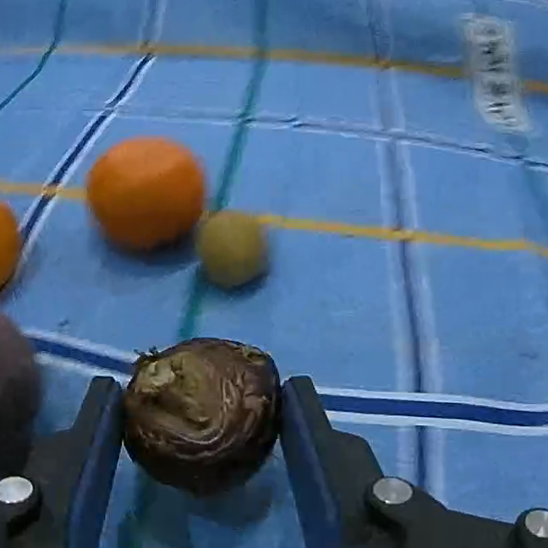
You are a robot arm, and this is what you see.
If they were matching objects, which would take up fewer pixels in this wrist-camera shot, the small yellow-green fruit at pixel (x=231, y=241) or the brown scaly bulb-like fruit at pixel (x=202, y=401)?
The small yellow-green fruit.

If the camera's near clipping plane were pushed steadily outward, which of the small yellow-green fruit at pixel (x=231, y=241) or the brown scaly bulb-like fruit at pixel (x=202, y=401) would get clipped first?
The brown scaly bulb-like fruit.

